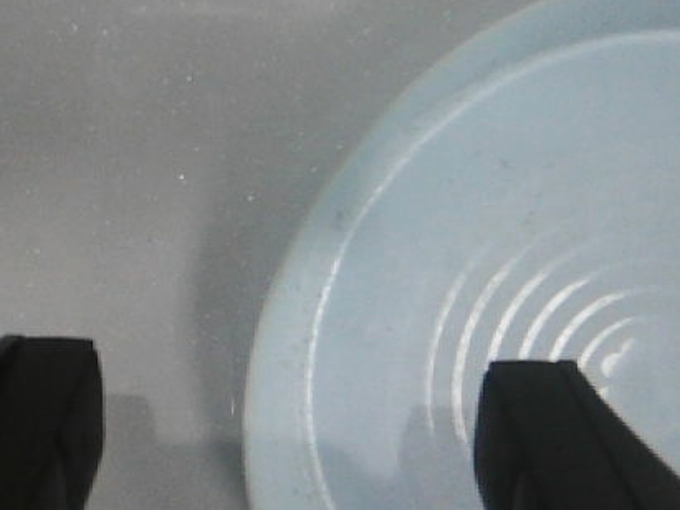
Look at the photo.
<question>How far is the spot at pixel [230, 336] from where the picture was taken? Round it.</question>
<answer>18 centimetres</answer>
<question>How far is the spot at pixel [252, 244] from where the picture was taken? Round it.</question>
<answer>18 centimetres</answer>
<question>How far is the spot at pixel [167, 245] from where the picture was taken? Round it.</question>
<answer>17 centimetres</answer>
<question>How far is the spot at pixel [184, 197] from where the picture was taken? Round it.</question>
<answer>17 centimetres</answer>
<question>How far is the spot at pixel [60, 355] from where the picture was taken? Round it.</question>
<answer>11 centimetres</answer>
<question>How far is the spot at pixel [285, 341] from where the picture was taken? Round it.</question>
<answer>18 centimetres</answer>
